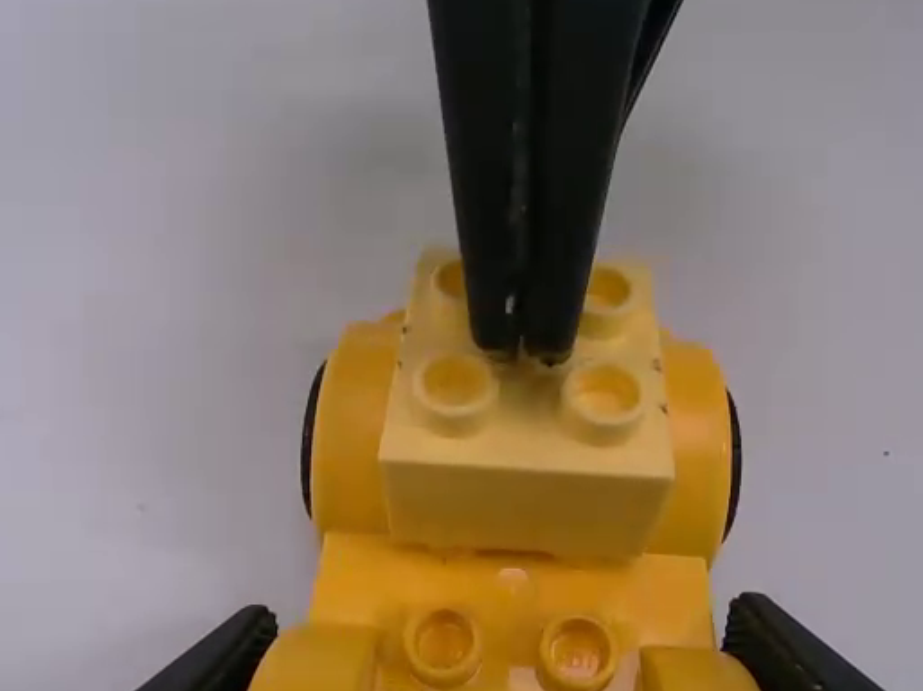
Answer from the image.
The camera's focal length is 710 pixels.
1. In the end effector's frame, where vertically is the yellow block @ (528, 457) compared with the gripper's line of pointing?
Up: 1.2 inches.
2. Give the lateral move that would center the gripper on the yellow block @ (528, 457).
Right: 0.1 inches.
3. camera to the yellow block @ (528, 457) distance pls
3.1 inches.
